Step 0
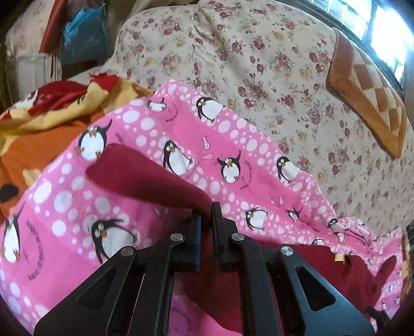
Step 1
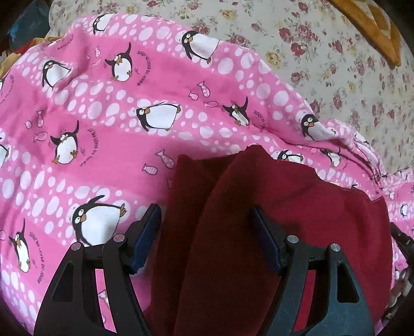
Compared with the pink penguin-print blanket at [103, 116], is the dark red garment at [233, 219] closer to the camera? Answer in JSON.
{"result": true}
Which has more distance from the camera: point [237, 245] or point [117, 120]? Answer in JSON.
{"result": "point [117, 120]"}
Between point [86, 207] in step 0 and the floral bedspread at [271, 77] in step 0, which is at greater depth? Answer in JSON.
{"result": "floral bedspread at [271, 77] in step 0"}
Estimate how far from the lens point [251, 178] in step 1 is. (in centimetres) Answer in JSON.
{"result_cm": 12.2}
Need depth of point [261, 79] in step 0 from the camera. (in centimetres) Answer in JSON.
{"result_cm": 29.0}
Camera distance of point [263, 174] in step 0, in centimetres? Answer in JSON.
{"result_cm": 28.6}
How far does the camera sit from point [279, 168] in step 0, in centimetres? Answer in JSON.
{"result_cm": 28.1}
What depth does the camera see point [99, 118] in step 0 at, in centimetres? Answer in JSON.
{"result_cm": 19.1}
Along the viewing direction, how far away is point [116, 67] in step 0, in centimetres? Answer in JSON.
{"result_cm": 35.1}
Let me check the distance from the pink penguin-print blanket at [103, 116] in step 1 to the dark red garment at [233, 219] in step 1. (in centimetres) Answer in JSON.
{"result_cm": 18.3}
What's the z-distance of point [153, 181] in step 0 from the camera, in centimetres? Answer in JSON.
{"result_cm": 13.0}
